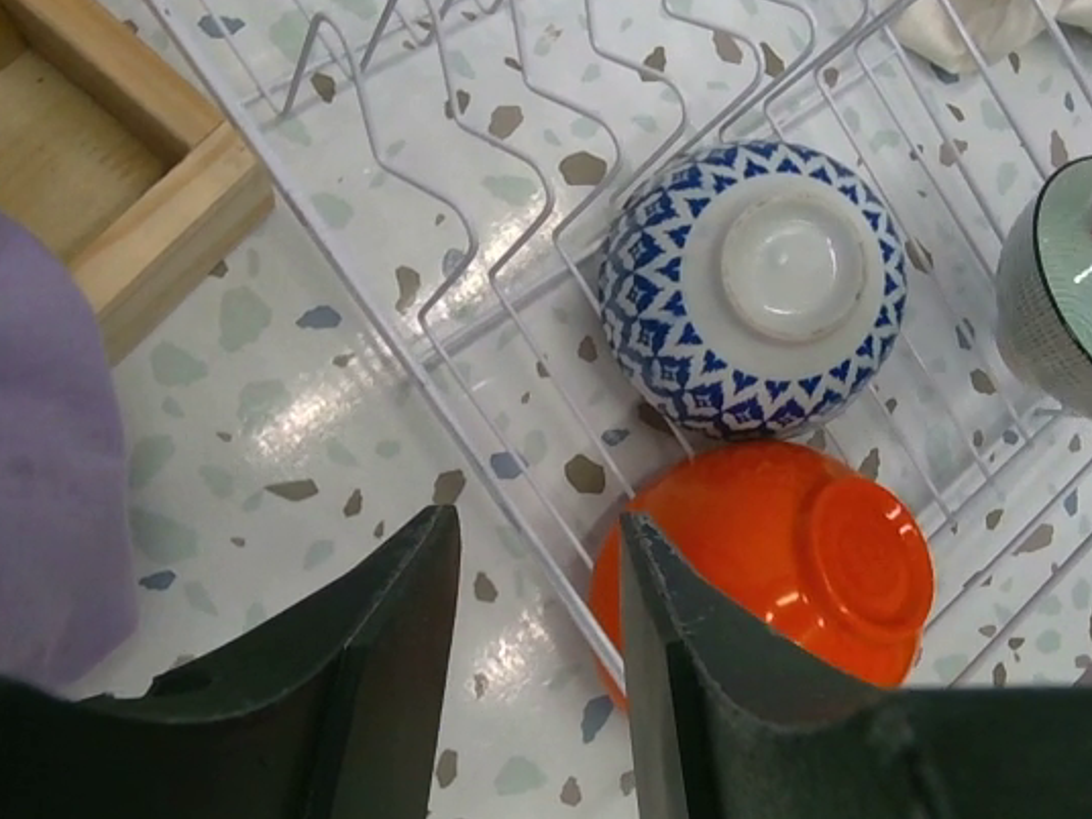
[INFO] viewer distance to the blue-and-white patterned bowl @ column 752, row 271 (centimetres): 25.6
[INFO] the blue-and-white patterned bowl @ column 752, row 271 breadth (centimetres): 10.7
[INFO] the glossy orange-red bowl @ column 793, row 532 depth (from camera) (centimetres): 24.2
